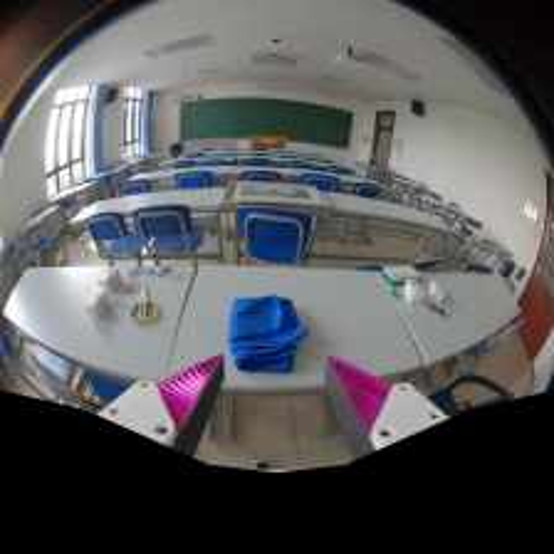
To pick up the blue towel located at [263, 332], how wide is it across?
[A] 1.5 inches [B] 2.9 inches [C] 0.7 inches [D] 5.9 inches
D
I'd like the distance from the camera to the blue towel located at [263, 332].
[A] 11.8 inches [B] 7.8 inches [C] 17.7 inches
C
